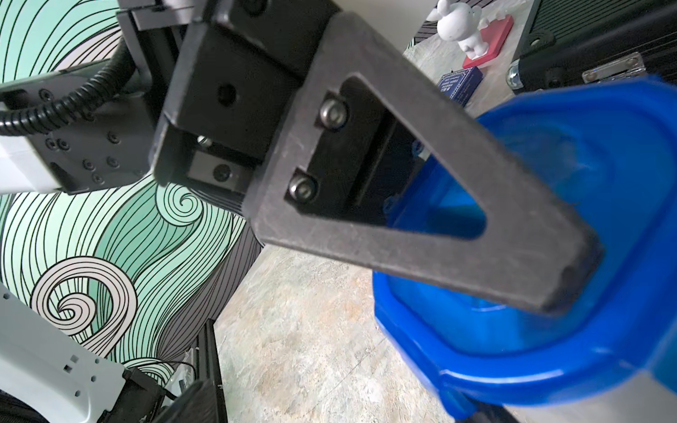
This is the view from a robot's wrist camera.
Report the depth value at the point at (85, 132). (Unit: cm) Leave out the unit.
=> 15.9
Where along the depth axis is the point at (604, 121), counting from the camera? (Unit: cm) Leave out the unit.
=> 7.8
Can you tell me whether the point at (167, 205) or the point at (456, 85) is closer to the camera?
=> point at (456, 85)
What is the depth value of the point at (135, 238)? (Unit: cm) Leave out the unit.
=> 61.6
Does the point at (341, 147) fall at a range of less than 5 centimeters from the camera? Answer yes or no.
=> No.
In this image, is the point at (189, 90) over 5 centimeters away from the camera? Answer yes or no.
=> Yes.
